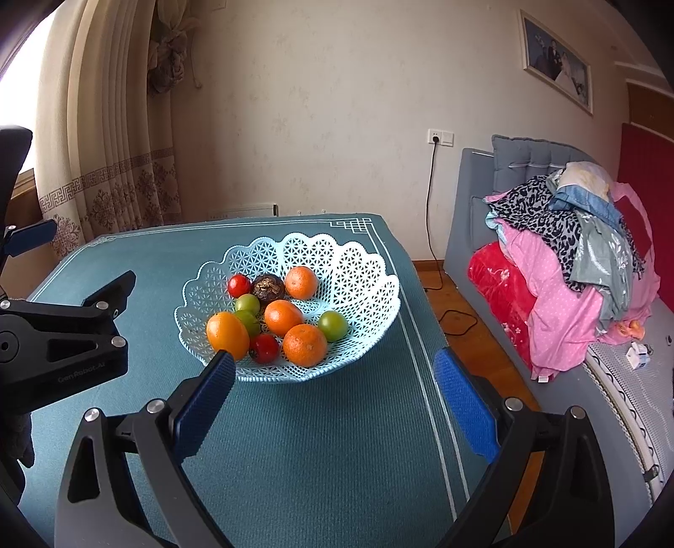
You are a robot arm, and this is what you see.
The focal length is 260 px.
Let me know whether the dark brown fruit at (268, 288) is farther from the camera than 10 centimetres. Yes or no?

yes

What depth does the camera see point (283, 160) at?

around 130.7 centimetres

What's the distance between the teal table cloth at (316, 442) and the pale blue lattice basket at (362, 269)?

around 19.1 centimetres

Give me the direct distance from the dark brown fruit at (268, 288) to the grey sofa at (471, 235).

around 146.2 centimetres

the depth at the grey sofa at (471, 235)?

around 140.4 centimetres

